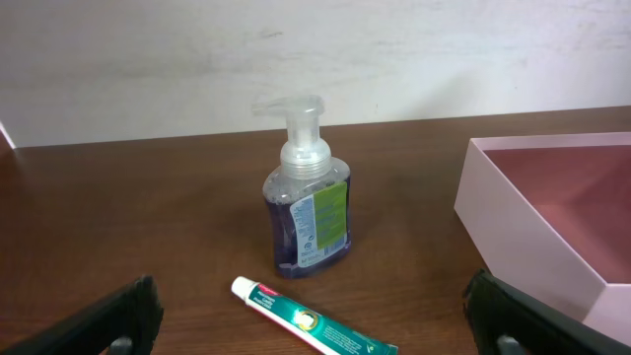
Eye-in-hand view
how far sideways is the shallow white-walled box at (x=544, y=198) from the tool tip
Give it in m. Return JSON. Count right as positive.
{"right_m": 0.268}
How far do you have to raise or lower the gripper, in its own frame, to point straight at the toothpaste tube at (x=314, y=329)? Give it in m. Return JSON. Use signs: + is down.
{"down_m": 0.140}
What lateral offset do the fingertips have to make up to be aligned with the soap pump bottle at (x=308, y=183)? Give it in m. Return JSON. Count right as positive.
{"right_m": -0.006}
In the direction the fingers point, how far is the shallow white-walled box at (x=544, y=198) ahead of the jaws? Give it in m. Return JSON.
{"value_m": 0.253}
